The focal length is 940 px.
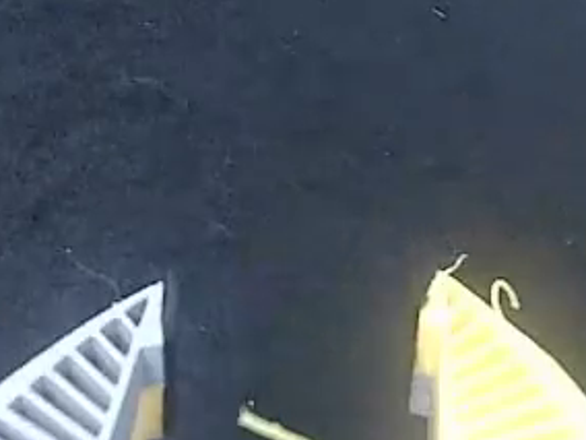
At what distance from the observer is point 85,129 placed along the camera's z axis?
8.42 inches

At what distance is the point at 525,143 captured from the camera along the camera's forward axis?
9.49 inches

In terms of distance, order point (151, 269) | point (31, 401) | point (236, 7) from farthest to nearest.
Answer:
point (236, 7) → point (151, 269) → point (31, 401)

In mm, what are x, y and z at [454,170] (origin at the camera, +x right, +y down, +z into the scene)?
(40, -12, 232)

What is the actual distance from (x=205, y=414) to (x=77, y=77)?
0.085 meters

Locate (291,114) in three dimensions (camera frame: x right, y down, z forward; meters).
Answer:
(0.000, -0.026, 0.229)

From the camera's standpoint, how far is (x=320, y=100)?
0.233 metres

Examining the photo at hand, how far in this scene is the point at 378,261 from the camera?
0.215 meters

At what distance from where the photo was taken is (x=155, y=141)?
217 millimetres

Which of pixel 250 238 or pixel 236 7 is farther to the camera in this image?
pixel 236 7

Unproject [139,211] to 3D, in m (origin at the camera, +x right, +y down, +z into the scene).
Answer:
(-0.034, -0.002, 0.207)

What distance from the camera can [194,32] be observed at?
0.234 meters

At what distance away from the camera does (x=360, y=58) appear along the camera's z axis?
0.242m

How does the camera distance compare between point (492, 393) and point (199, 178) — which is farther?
point (199, 178)

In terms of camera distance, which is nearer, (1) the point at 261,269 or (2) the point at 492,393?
(2) the point at 492,393

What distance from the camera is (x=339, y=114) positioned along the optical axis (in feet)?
0.762

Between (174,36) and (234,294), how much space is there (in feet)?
0.231

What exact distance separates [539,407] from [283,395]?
0.093 m

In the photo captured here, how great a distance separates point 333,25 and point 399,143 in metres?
0.038

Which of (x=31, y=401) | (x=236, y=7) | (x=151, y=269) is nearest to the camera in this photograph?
(x=31, y=401)

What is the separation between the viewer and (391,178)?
227 mm

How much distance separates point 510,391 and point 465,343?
0.043 ft

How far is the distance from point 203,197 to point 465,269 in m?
0.063
